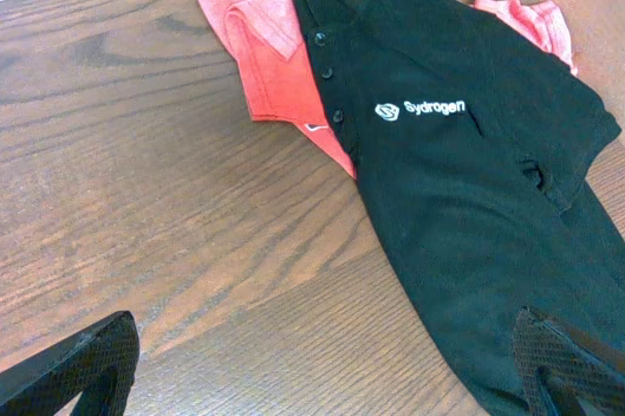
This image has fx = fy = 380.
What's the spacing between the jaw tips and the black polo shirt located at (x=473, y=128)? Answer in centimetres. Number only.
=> 31.5
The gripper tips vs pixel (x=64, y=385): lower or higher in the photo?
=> higher
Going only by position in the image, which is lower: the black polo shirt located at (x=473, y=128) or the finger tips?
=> the finger tips
